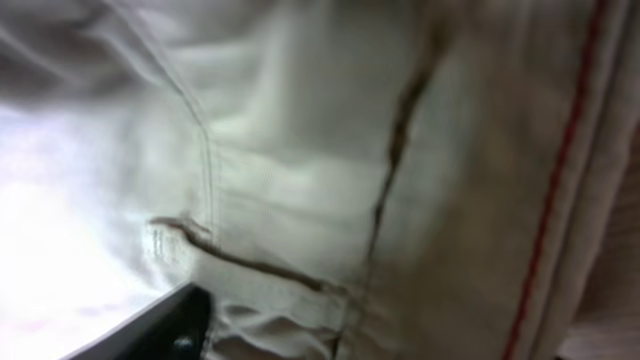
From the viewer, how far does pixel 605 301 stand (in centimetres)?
7.8

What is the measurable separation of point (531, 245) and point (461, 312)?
24mm

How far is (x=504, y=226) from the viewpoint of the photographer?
0.254 ft

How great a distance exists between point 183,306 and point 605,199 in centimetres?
9.8

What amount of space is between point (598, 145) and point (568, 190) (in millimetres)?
11

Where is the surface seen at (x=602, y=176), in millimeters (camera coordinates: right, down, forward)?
(61, 0, 69)

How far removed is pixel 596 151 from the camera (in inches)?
2.67

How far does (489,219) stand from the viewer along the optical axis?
0.257ft

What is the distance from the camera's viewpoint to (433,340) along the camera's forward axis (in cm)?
8.9

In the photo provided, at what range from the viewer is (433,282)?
0.086 meters

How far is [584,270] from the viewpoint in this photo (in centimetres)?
7.5

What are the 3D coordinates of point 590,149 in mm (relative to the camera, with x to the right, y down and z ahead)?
(58, -6, 68)

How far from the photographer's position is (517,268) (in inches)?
3.06

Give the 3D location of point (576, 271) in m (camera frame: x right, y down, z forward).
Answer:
(0.061, 0.022, 0.075)

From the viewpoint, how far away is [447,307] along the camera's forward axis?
0.079 m
